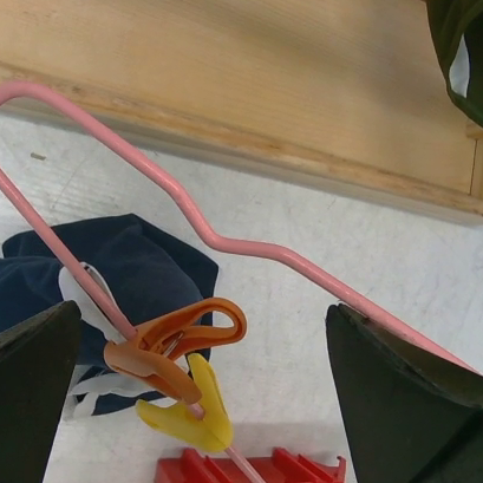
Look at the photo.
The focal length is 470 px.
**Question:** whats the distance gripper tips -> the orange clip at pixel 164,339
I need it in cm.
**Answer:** The orange clip at pixel 164,339 is 3.7 cm away.

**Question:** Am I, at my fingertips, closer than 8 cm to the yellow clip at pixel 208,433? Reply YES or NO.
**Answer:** YES

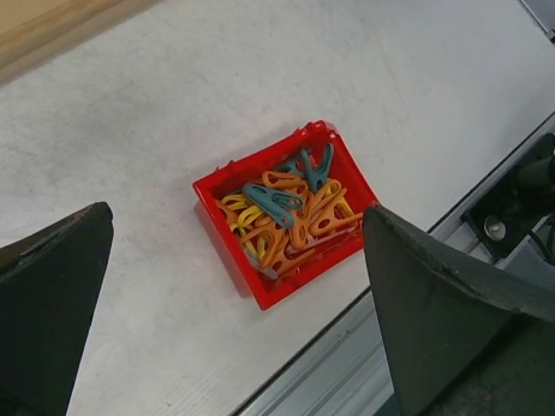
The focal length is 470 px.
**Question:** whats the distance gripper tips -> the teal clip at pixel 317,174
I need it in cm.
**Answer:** The teal clip at pixel 317,174 is 33.4 cm away.

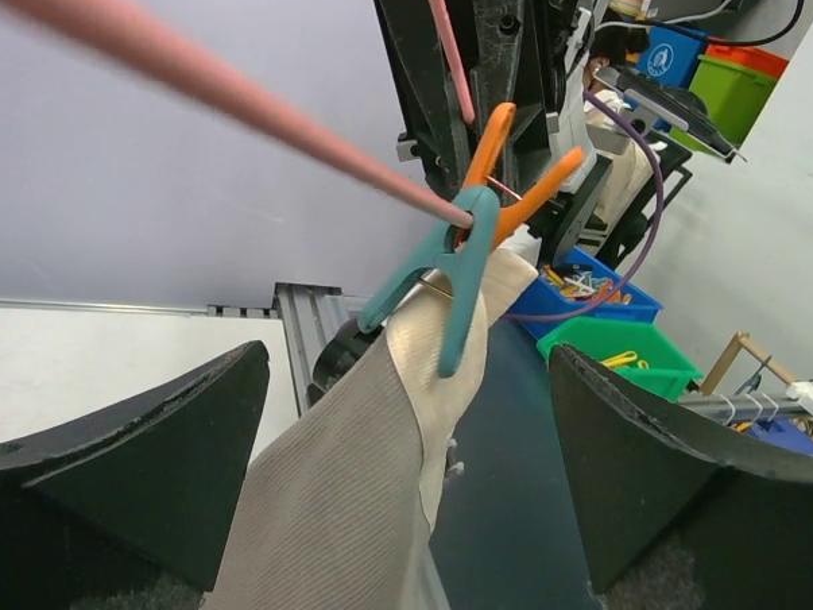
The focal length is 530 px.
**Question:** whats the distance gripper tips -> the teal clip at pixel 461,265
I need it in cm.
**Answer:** The teal clip at pixel 461,265 is 3.1 cm away.

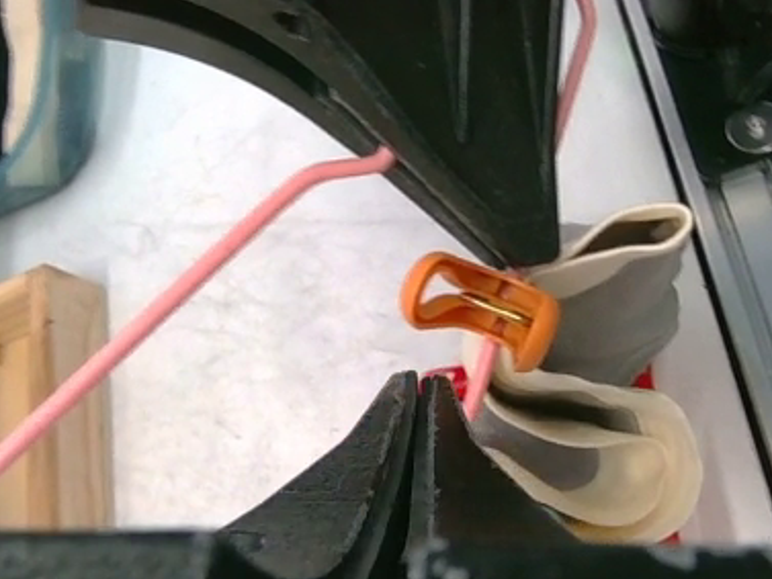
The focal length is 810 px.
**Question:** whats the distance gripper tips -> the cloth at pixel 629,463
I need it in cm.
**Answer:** The cloth at pixel 629,463 is 7.2 cm away.

